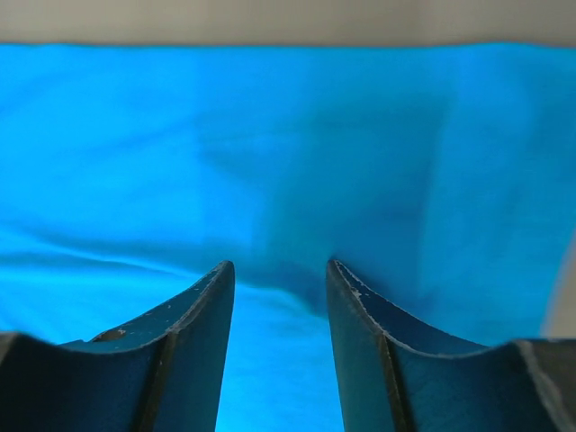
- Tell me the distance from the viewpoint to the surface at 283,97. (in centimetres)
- 14.1 cm
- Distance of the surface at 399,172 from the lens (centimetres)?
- 13.3 cm
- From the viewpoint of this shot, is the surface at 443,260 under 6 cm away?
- No
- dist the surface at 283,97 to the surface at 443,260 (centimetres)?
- 9.0 cm
